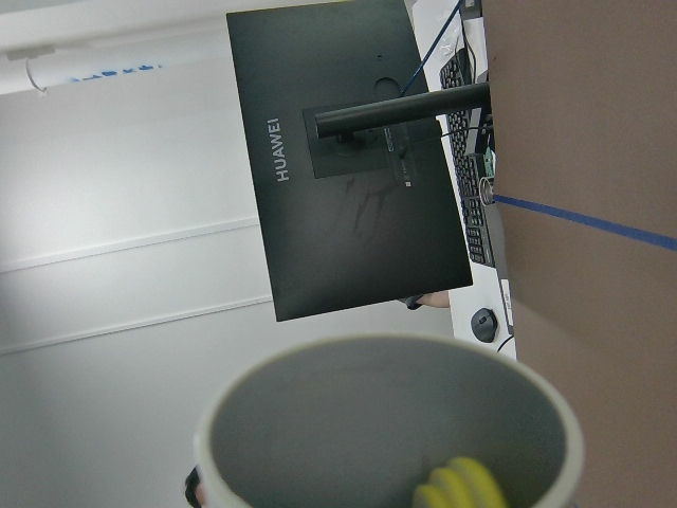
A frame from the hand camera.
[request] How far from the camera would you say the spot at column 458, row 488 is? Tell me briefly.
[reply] 0.15 m or so.
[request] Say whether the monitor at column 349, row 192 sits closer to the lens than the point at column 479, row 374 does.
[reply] nope
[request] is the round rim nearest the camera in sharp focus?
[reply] no, the rim closest to the camera looks a bit blurry.
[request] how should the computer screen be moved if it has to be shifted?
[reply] hold it firmly by the stand
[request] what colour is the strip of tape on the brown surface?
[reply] blue
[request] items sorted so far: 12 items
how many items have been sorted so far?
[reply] 12 items have been sorted so far.
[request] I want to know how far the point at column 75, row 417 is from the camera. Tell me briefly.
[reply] Approximately 2.65 m.
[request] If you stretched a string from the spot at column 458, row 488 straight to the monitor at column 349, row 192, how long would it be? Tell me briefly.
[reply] About 0.65 m apart.
